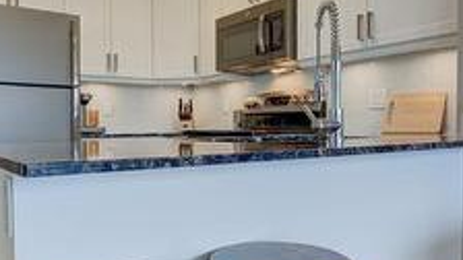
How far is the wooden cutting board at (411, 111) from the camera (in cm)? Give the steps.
Edge pixels: (385, 113), (446, 113)
True size ≈ 33.7 cm
Size in pixels = 446 - 385 = 61 px
Focal length ≈ 490 px
Distance from the camera = focal length · true size / size in pixels = 490 · 33.7 / 61 = 270.7 cm
